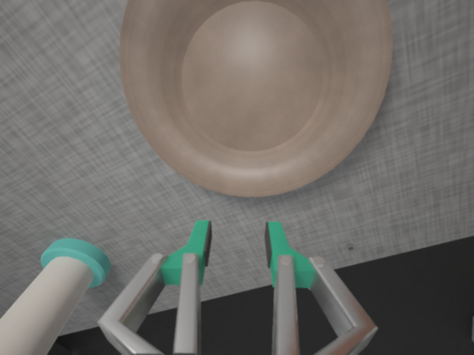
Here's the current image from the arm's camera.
How far ahead, along the approach direction, is the plate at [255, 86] from the gripper fingers (m)? Leave out the unit.
Answer:
0.123
How far does the hand have to reach forward to get level with the surface at [124, 240] (m)? Leave out the unit.
Answer:
0.131
What forward distance along the approach axis separates the fingertips from the surface at [216, 16] (m)? Leave out the unit.
Answer:
0.124
Would a 0.06 m advance of the TCP along its approach vector fall short of the surface at [425, 186]? (Y/N)
Answer:
Y
Estimate how far the plate sits to the left or right of the gripper tips. (Unit: m) Leave out the unit. Use signs: + is right.
Answer:
0.013
In the left-right direction, how far is the surface at [216, 16] from the fingers (m)? Leave out the unit. Positive means right.
Answer:
-0.019
